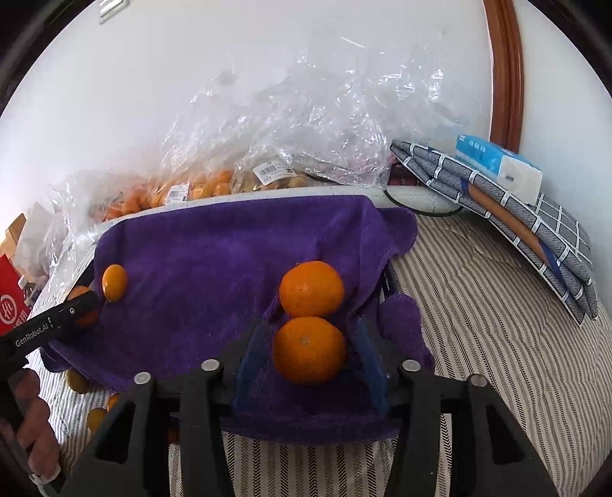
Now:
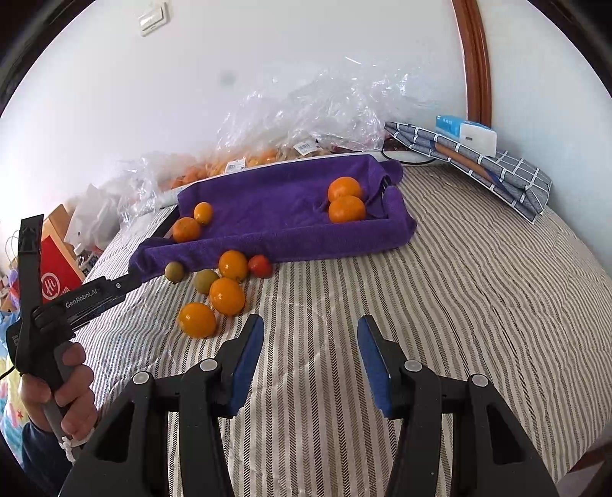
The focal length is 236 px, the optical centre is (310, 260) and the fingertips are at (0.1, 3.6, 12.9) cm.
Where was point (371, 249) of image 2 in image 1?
[344, 443]
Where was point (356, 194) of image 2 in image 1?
[331, 307]
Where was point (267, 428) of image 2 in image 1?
out of view
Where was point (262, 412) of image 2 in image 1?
out of view
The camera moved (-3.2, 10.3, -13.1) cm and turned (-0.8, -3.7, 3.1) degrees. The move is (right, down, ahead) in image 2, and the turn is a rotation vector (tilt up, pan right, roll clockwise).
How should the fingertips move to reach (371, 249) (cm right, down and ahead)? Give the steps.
In image 1: (344, 443)
Lens distortion: too large to triangulate
Depth ≈ 22.5 cm
Right of the camera ≈ 6.0 cm
Down from the camera ≈ -1.1 cm
From the fingertips = (right, down, depth) − fingertips = (6.0, -1.1, 22.5) − (0.1, 3.6, 12.9) = (5.9, -4.7, 9.6) cm
If I closed now, would that point be between the fingertips? no
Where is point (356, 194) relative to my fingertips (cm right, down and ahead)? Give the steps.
In image 1: (331, 307)
Lens distortion: small
Corrected for the turn = (331, 307) rotated by (0.8, 3.7, -3.1) degrees = (349, 302)
Parallax in y = 302 − 194 = 108 px
Pixels from centre = 302 − 260 = 42 px
Depth = (focal length × move down − pixels from centre × move ahead) ÷ parallax = (236 × 10.3 − 42 × (-13.1)) ÷ 108 = (2430.8 − (-550.2)) ÷ 108 = 2981 ÷ 108 = 27.6 cm
Right of the camera ≈ 5.6 cm
Down from the camera ≈ -8.0 cm
From the fingertips = (right, down, depth) − fingertips = (5.6, -8.0, 27.6) − (0.1, 3.6, 12.9) = (5.5, -11.6, 14.7) cm
If I closed now, would that point be between the fingertips? no
